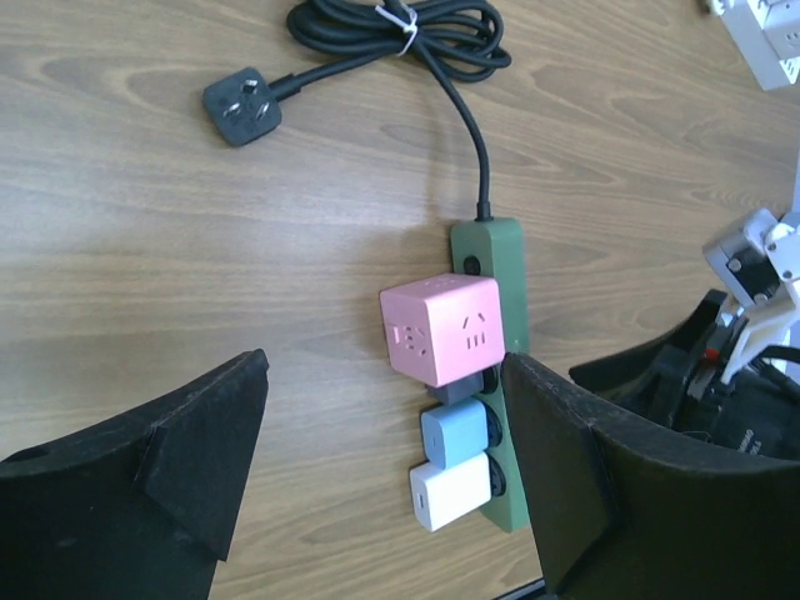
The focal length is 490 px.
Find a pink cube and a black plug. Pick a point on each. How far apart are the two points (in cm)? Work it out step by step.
Pink cube: at (443, 321), depth ≈ 30.5 cm
Black plug: at (243, 105), depth ≈ 26.5 cm
Gap in the image plane ≈ 16.3 cm
Depth gap = 30.5 − 26.5 = 4.0 cm
Distance = √(gap in the image plane² + depth gap²) = √(16.3² + 4.0²) = 16.8 cm
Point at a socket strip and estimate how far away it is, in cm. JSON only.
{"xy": [488, 246], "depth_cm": 33.5}
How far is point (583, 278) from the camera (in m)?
0.466
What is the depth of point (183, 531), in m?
0.094
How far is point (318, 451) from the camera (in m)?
0.335
